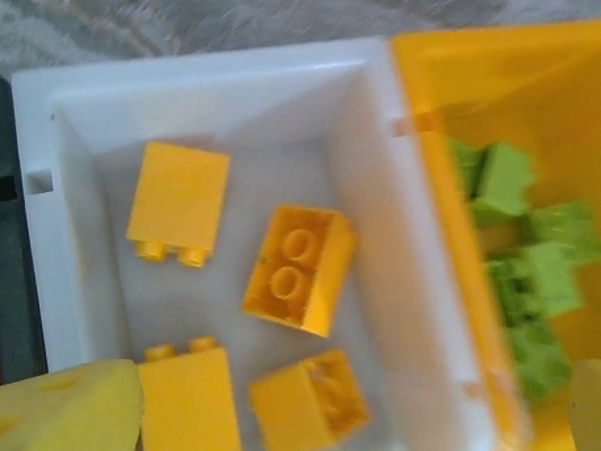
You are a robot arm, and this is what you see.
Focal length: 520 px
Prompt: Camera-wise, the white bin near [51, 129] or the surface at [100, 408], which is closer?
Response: The surface at [100, 408]

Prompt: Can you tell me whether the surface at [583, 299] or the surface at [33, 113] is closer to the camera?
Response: The surface at [33, 113]

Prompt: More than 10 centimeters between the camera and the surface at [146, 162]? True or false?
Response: True

